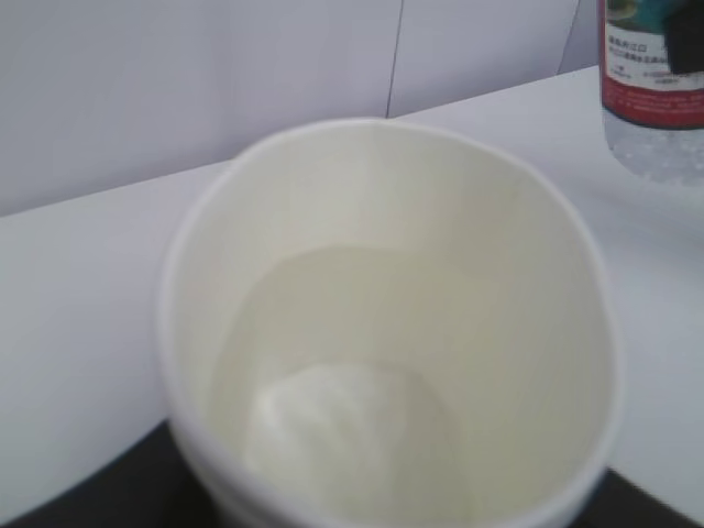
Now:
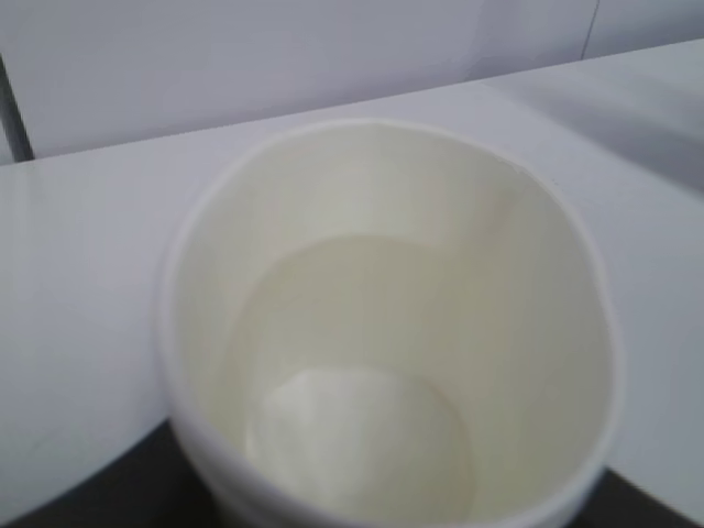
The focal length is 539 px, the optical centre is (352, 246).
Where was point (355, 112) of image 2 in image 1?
[152, 188]
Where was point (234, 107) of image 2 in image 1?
[11, 193]
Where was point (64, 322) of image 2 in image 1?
out of view
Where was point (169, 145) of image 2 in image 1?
out of view
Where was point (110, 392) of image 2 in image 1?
out of view
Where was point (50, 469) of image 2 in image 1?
out of view
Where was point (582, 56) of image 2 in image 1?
[388, 115]
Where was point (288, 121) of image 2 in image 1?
[75, 203]
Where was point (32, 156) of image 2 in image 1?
out of view
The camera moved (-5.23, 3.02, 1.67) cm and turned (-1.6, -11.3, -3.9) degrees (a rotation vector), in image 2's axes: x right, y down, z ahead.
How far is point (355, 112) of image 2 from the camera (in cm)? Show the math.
Same point in image 1: (152, 188)
Lens distortion: small
Corrected for the turn = (152, 188) rotated by (1.6, 11.3, 3.9) degrees = (270, 167)
Disparity in x = 270 - 355 = -85 px
Pixels from centre = 270 - 352 = -82 px
Depth = (focal length · move right - pixels from centre · move ahead) / disparity = (539 · (-5.23) - (-82) · 1.67) / (-85) = (-2818.97 - (-136.94)) / (-85) = -2682.03 / (-85) = 31.6 cm
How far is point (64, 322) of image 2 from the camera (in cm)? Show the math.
Same point in image 1: out of view, so can't triangulate
Depth ≈ 17.6 cm
